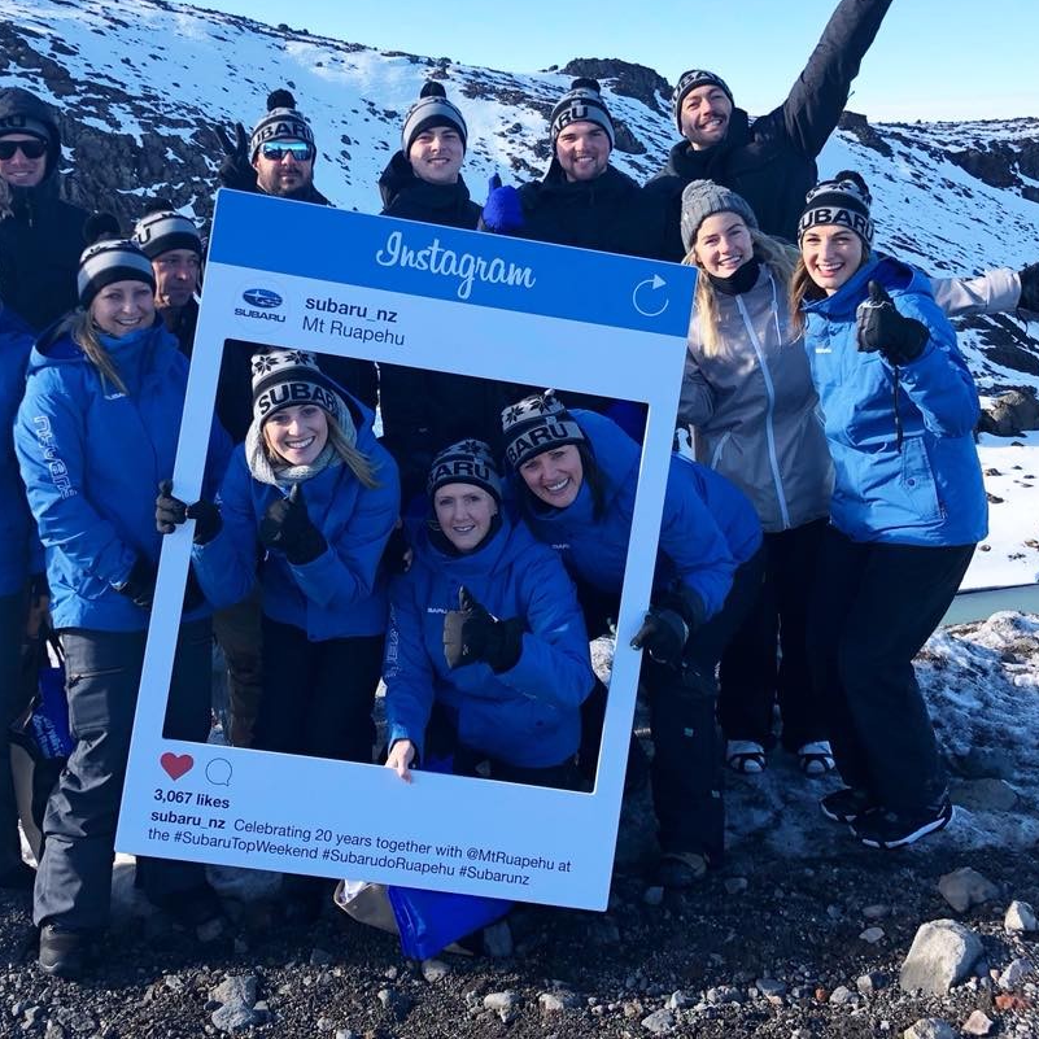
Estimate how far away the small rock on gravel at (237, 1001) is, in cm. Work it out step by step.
Endpoints: (232, 976), (232, 1034)
Actual size: about 23.0 cm
Size in the image = 1034 - 976 = 58 px
Focal length: about 970 px
Depth = focal length * actual size / size in the image = 970 * 23.0 / 58 = 384.7 cm
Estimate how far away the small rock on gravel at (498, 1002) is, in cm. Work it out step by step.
Endpoints: (482, 1003), (518, 1003)
Actual size: about 13.8 cm
Size in the image = 518 - 482 = 36 px
Depth = focal length * actual size / size in the image = 970 * 13.8 / 36 = 371.8 cm
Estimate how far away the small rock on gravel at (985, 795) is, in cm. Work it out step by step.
Endpoints: (952, 795), (1017, 795)
Actual size: about 33.4 cm
Size in the image = 1017 - 952 = 65 px
Depth = focal length * actual size / size in the image = 970 * 33.4 / 65 = 498.4 cm
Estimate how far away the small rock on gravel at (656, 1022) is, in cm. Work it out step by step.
Endpoints: (640, 1022), (675, 1022)
Actual size: about 13.2 cm
Size in the image = 675 - 640 = 35 px
Depth = focal length * actual size / size in the image = 970 * 13.2 / 35 = 365.8 cm
